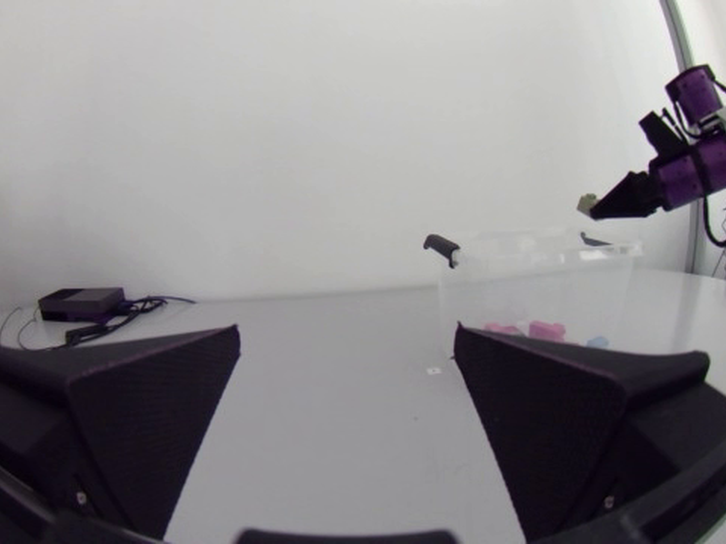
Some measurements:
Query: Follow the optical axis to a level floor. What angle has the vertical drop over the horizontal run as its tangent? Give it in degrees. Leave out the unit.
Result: 15
